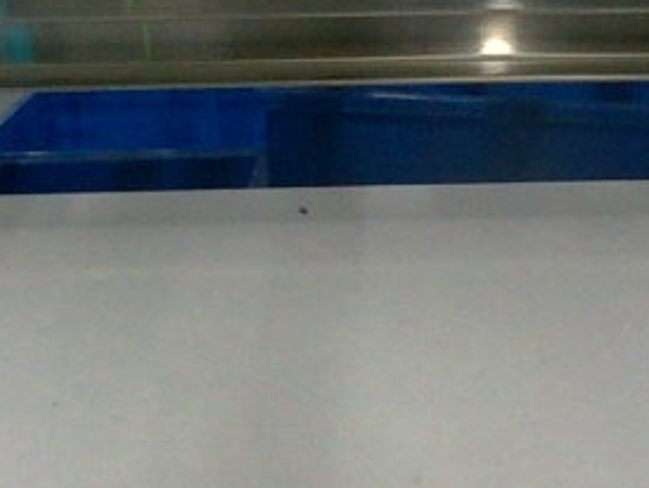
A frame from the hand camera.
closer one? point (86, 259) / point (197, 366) Looks like point (197, 366).
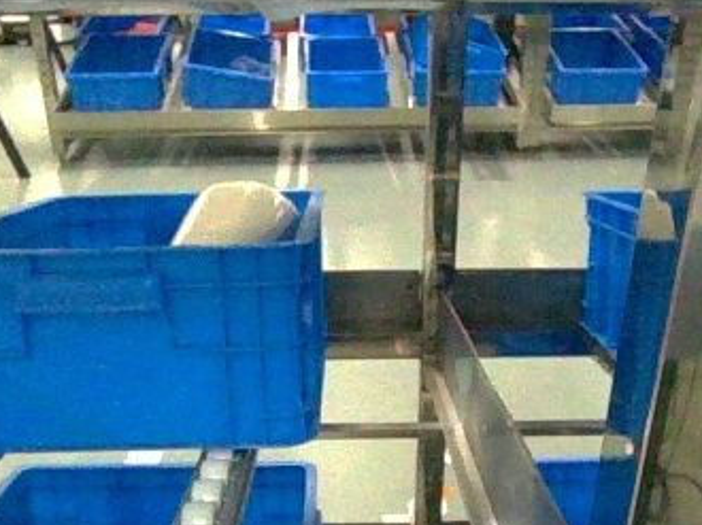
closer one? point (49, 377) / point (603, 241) Looks like point (49, 377).
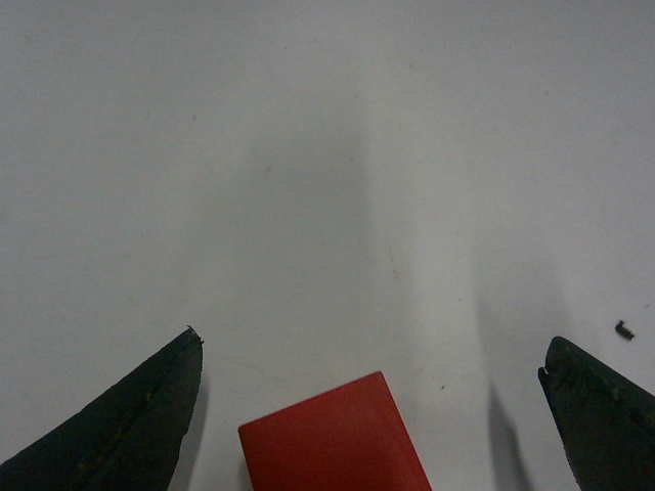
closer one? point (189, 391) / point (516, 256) Looks like point (189, 391).
